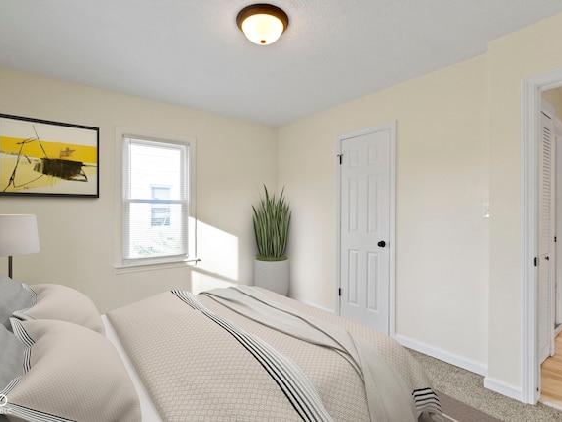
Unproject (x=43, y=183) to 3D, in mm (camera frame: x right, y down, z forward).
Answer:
(-2196, -256, 2878)

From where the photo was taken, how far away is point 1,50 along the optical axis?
242 cm

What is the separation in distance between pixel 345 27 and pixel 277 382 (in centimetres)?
216

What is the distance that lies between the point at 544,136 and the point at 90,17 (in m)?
3.42

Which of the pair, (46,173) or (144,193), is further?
(144,193)

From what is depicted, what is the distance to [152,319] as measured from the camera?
5.25ft

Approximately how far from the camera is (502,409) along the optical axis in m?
1.97

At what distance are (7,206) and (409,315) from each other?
378 centimetres

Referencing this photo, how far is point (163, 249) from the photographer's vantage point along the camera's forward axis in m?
3.59

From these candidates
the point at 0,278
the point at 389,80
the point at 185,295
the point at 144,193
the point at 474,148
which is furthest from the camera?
the point at 144,193

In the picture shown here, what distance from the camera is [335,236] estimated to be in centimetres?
367

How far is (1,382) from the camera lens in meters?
0.81

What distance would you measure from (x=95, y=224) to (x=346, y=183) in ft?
8.88

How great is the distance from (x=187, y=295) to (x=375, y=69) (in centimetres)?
240

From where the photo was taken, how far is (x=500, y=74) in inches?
86.0

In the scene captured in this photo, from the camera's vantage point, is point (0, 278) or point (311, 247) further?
point (311, 247)

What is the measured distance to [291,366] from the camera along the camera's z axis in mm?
1184

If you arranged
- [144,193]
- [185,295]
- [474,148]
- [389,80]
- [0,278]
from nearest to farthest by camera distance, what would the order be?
[0,278]
[185,295]
[474,148]
[389,80]
[144,193]

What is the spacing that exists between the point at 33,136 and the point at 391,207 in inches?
135

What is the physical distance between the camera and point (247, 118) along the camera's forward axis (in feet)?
13.5

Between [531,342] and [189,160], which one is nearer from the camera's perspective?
[531,342]

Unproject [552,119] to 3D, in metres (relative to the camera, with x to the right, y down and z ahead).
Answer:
(2.28, -0.77, 2.58)

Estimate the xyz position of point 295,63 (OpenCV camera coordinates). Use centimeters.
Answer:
(13, -124, 261)
